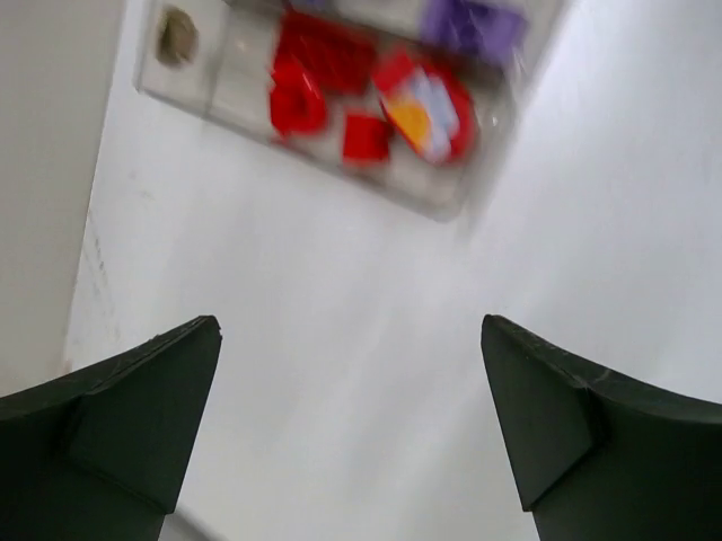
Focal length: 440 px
Query: whats the distance to the purple lego at (467,27) from the gripper fingers
Result: The gap between the jaw tips and the purple lego at (467,27) is about 0.189 m.
